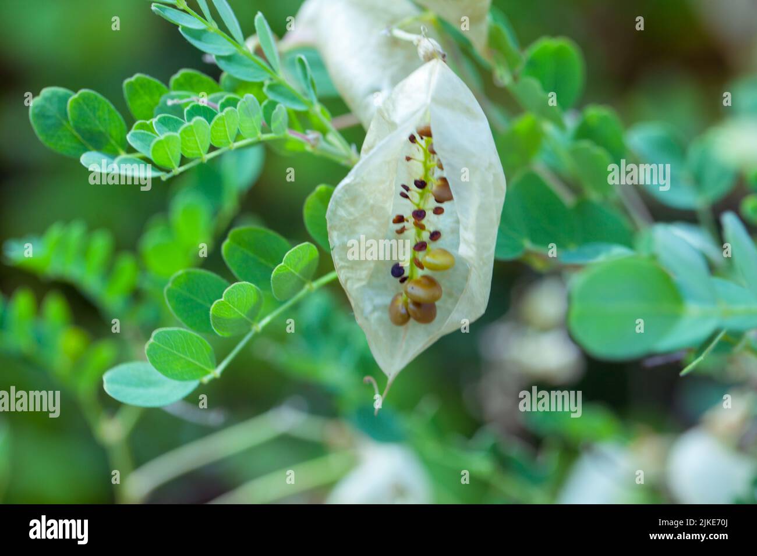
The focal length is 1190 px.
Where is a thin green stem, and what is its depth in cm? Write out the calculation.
Pixel: (271, 317)
Opposite edges: (212, 374), (335, 270)
Size in the image = √((335 - 212)² + (374 - 270)²) = 161 px
True size ≈ 3.1 cm
Distance = focal length · true size / size in the image = 1190 · 3.1 / 161 = 22.9 cm
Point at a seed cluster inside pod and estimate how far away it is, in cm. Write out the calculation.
Pixel: (423, 234)
Opposite edges: (416, 321), (428, 126)
Size in the image = √((428 - 416)² + (321 - 126)²) = 195 px
True size ≈ 3.5 cm
Distance = focal length · true size / size in the image = 1190 · 3.5 / 195 = 21.4 cm
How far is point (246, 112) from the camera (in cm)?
21.8
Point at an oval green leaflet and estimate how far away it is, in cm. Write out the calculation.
Pixel: (144, 385)
Opposite edges: (102, 378), (196, 387)
Size in the image = √((196 - 102)² + (387 - 378)²) = 94 px
True size ≈ 1.8 cm
Distance = focal length · true size / size in the image = 1190 · 1.8 / 94 = 22.8 cm
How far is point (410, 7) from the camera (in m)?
0.243
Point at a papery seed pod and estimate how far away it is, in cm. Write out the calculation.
Pixel: (456, 223)
Opposite edges: (392, 375), (442, 62)
Size in the image = √((442 - 392)² + (375 - 62)²) = 317 px
True size ≈ 5.5 cm
Distance = focal length · true size / size in the image = 1190 · 5.5 / 317 = 20.6 cm
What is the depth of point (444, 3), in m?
0.229
